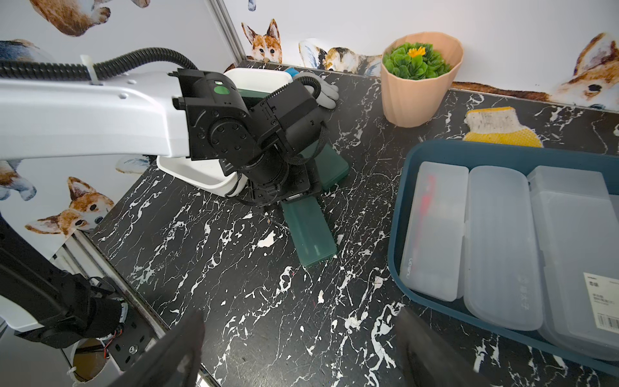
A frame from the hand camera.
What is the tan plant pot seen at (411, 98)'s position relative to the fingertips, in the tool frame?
right: 20.4 cm / up: 5.9 cm / forward: 37.7 cm

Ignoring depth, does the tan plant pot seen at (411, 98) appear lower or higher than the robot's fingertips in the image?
higher

